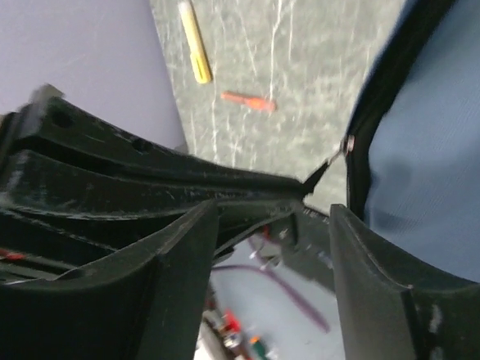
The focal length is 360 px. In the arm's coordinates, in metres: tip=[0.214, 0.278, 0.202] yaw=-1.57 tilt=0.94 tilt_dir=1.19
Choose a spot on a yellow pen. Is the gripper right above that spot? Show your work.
Yellow pen: at (196, 41)
Spot straight below the gripper: (353, 166)
Gap right in the image ≈ -0.412 m
Gap up in the image ≈ -0.035 m, after correcting for the viewing angle (in raw pixels, the point is above the landing spot)
Image right, in the arm's axes = (cos(yaw), sin(yaw)) = (cos(-1.57), sin(-1.57)) = (0.001, -1.000)
Image up, in the arm's axes = (-sin(yaw), cos(yaw)) = (1.000, 0.001)
Move = gap right × image right + gap up × image up = -0.412 × (0.001, -1.000) + (-0.035) × (1.000, 0.001) = (-0.035, 0.412) m
Goal = tip + move = (0.214, 0.278) + (-0.035, 0.412) = (0.179, 0.690) m
Length of the move = √((-0.035)² + 0.412²) = 0.413 m
Lined up (within 0.02 m)? 0.413 ≥ 0.02, so no
